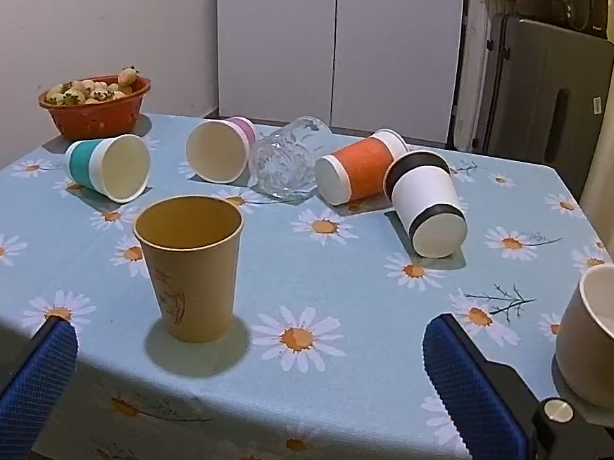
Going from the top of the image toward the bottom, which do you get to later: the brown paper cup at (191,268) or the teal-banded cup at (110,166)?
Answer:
the brown paper cup
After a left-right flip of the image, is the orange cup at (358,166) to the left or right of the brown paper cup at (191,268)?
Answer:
left
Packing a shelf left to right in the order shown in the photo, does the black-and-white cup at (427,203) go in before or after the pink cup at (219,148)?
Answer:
after
